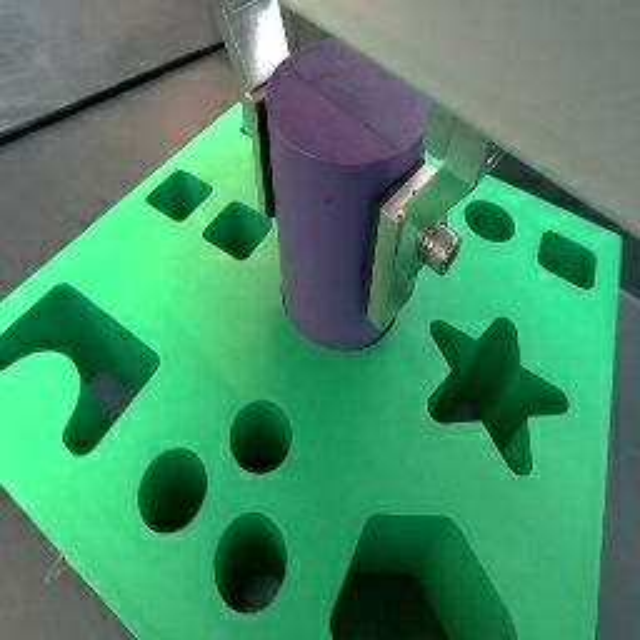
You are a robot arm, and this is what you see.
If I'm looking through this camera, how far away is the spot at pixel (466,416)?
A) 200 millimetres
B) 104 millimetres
A
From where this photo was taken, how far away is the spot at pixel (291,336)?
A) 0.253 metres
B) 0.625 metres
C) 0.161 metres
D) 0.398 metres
C
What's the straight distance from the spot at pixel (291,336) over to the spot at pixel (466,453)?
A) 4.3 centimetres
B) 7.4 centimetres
B
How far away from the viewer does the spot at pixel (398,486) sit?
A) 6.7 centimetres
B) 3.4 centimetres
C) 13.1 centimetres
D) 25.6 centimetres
C
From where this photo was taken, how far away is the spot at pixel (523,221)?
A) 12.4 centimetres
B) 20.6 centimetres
B
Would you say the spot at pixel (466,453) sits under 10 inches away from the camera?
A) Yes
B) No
A
